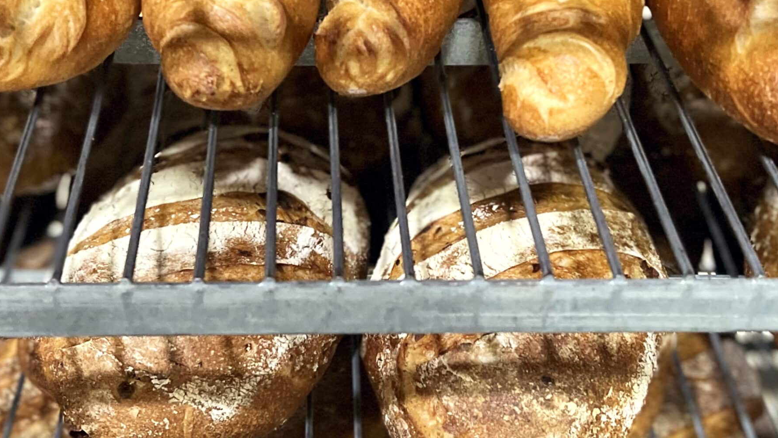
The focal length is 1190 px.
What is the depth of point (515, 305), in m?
0.672
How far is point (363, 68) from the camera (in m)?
0.711
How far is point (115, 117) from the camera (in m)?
1.054
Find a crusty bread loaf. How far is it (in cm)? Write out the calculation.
Pixel: (513, 360)
Opposite edges: (499, 436), (531, 146)
Apparent size = √((531 - 499)² + (436 - 146)²) = 292 px
True size ≈ 20.0 cm
Depth = focal length · true size / apparent size = 1190 · 20.0 / 292 = 81.5 cm
